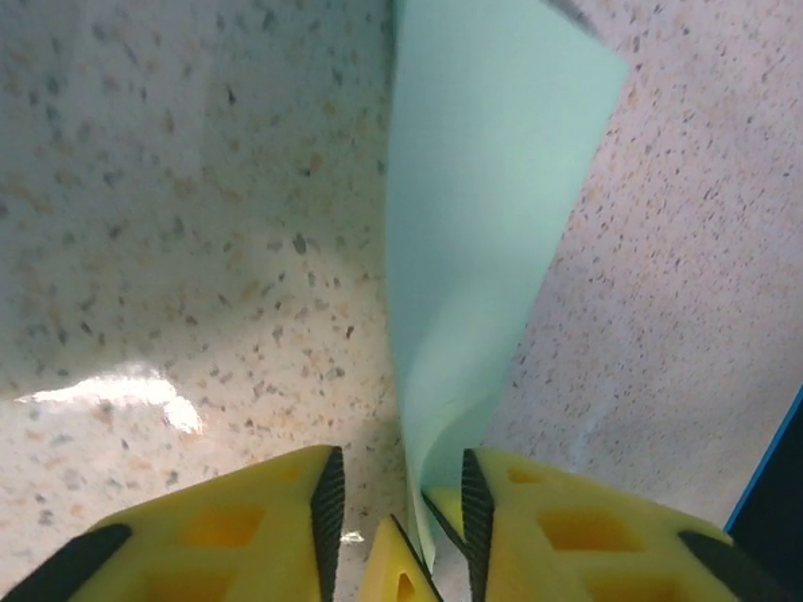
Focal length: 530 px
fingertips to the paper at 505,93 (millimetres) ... 97
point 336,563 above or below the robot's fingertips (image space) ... below
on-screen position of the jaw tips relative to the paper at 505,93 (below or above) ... below
